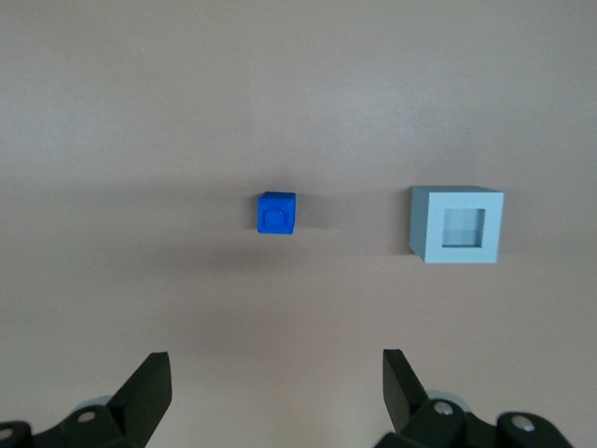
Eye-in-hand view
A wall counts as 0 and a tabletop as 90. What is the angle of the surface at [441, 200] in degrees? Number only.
84

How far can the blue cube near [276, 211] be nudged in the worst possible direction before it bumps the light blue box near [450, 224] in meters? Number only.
0.160

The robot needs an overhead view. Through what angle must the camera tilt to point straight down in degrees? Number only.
12

